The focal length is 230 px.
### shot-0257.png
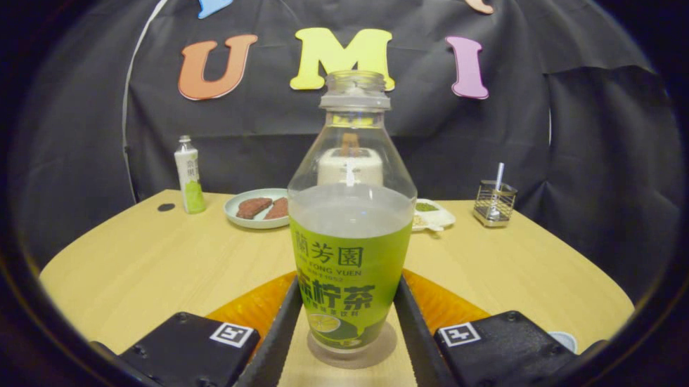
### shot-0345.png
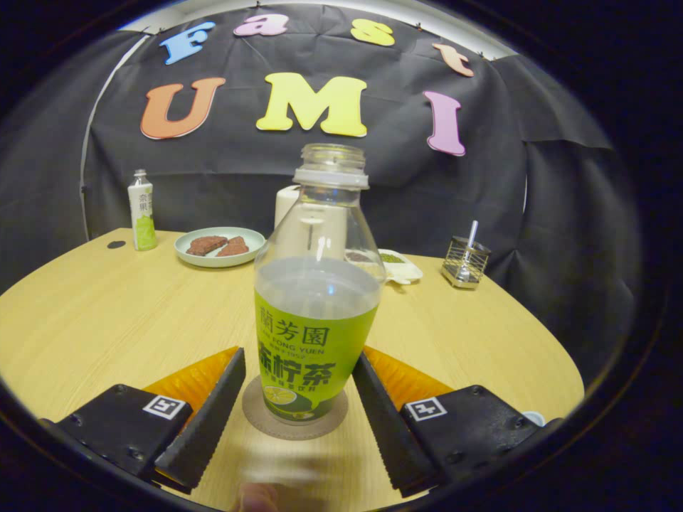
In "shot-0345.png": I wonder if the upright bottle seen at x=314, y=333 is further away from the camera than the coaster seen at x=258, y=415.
no
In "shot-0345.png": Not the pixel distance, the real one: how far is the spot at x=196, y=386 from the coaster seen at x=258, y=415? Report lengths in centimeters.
Looks like 9.9 cm.
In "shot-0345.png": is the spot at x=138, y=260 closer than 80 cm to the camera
yes
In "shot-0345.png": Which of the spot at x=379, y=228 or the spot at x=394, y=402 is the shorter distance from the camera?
Closer: the spot at x=394, y=402
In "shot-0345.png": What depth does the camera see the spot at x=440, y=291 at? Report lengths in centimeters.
47.2 cm.
